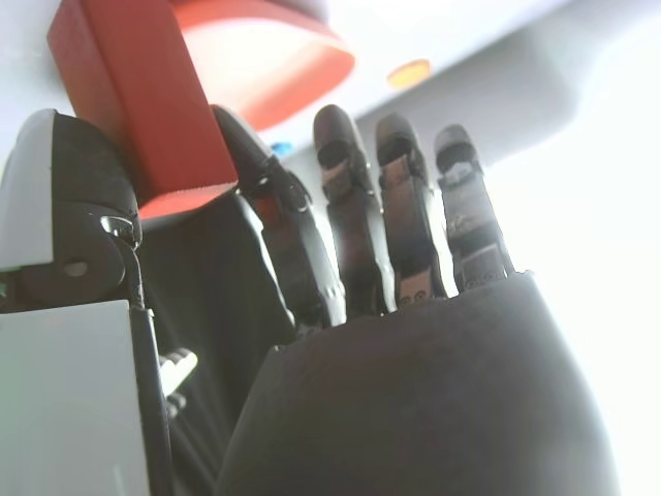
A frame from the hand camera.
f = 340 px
Operator: Who's closer to the camera, the spot at pixel column 209, row 340 or the spot at pixel column 295, row 97? Answer in a sentence.
Robot: Looking at the spot at pixel column 209, row 340 and the spot at pixel column 295, row 97, the camera sits closer to the spot at pixel column 295, row 97.
Operator: Measure the straight-line distance from the spot at pixel column 225, row 433 to the spot at pixel column 295, row 97. Answer in a sentence.
Robot: The direct distance between the spot at pixel column 225, row 433 and the spot at pixel column 295, row 97 works out to 741 millimeters.
Operator: depth from camera for the spot at pixel column 225, row 433
Answer in a sentence.
Robot: Along the camera's viewing axis, the spot at pixel column 225, row 433 is 754 millimeters out.
Operator: Guess how far the spot at pixel column 241, row 372 is from the lens. Answer in a sentence.
Robot: The range from the camera to the spot at pixel column 241, row 372 is 782 millimeters.
Operator: For the log: distance between the spot at pixel column 241, row 372 and the spot at pixel column 280, row 111? Answer in a sentence.
Robot: distance from the spot at pixel column 241, row 372 to the spot at pixel column 280, row 111 is roughly 655 millimeters
Operator: The spot at pixel column 280, row 111 — depth? Answer in a sentence.
Robot: The spot at pixel column 280, row 111 sits 284 millimeters from the camera.
